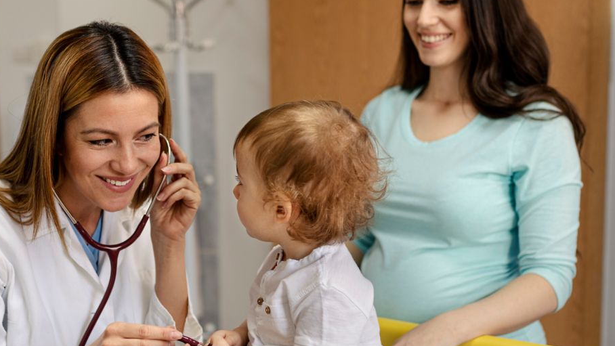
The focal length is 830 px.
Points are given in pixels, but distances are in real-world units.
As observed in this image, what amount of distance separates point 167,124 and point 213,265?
2036mm

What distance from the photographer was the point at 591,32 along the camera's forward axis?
2.34 m

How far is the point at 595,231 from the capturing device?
7.97 ft

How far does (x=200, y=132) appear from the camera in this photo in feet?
11.0

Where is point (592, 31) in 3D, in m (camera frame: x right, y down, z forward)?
(0.78, -0.39, 2.34)

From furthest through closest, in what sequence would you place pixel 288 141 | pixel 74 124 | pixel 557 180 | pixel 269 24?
pixel 269 24 > pixel 557 180 > pixel 74 124 > pixel 288 141

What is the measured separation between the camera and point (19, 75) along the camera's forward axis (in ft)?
12.4

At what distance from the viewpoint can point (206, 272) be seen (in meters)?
3.41

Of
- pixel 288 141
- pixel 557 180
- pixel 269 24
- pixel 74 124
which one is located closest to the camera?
pixel 288 141

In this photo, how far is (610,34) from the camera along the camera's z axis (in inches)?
94.3

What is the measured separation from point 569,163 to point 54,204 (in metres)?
0.91

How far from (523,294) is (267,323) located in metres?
0.54

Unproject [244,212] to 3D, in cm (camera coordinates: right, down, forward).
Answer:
(-9, 5, 113)

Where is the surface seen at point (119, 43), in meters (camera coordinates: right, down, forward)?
(-0.30, -0.21, 1.30)

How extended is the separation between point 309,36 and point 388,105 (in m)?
1.11

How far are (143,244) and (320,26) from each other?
1.41m

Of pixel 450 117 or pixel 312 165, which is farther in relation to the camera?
pixel 450 117

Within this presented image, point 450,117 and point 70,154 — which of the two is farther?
point 450,117

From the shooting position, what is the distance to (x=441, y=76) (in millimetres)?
1668

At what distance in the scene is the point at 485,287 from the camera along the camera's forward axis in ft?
5.21

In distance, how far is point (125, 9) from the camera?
3392 millimetres

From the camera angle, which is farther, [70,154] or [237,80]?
[237,80]

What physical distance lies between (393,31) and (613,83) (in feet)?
2.17
